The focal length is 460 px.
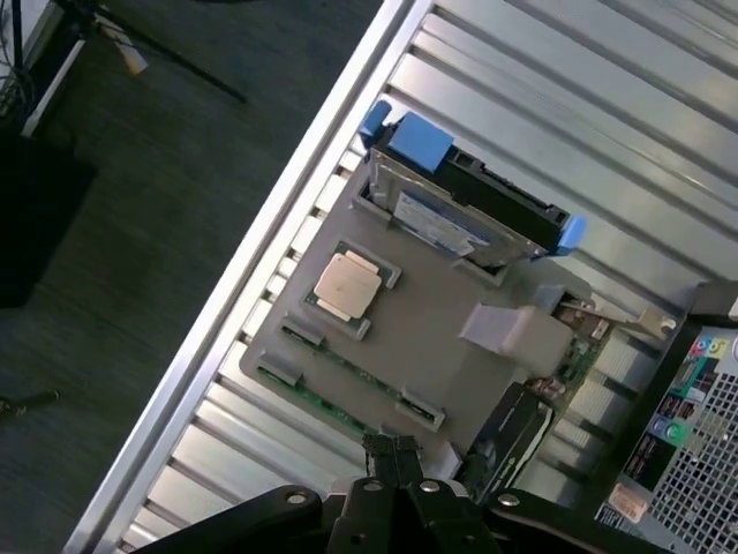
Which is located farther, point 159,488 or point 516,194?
point 159,488

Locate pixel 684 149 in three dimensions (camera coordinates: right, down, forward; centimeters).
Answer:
(26.6, -11.2, 37.8)

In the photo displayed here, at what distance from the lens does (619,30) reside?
38.1 cm

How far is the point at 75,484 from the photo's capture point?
119.3 cm

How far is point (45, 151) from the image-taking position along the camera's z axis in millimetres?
1090

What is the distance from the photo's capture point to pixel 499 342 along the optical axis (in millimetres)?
242

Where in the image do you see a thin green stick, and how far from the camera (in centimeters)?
[339, 413], 35.3 centimeters

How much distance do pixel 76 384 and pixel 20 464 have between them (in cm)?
25.7

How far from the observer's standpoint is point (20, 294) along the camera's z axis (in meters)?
1.210

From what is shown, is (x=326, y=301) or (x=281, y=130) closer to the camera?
(x=326, y=301)

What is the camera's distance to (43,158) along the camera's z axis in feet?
3.584

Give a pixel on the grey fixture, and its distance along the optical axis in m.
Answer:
(438, 345), 0.366 m

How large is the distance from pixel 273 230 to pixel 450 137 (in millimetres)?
208

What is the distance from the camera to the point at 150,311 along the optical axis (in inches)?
47.77

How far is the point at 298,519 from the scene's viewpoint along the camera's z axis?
3.74 inches

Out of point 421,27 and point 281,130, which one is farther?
point 281,130

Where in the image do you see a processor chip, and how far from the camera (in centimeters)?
[349, 285], 35.4 centimeters

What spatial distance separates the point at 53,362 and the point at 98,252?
0.321 m

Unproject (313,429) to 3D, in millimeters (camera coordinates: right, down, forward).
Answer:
(-45, 121, 372)

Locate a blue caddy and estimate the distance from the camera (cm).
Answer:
[462, 191], 22.1 cm

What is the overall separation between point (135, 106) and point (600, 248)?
1290 millimetres
